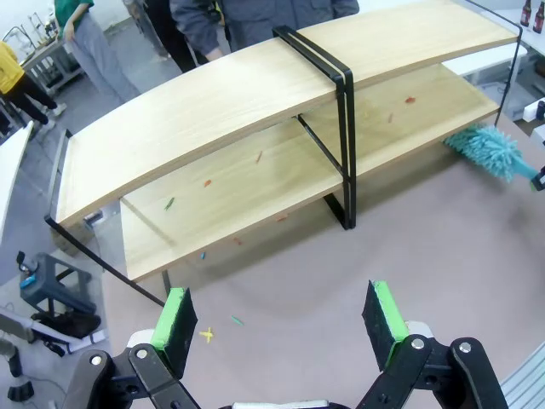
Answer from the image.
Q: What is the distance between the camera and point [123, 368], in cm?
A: 9.0
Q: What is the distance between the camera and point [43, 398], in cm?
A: 126.6
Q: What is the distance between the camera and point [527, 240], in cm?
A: 50.6
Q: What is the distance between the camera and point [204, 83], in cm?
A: 42.2
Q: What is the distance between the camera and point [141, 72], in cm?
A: 299.6
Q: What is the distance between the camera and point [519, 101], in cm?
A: 152.2
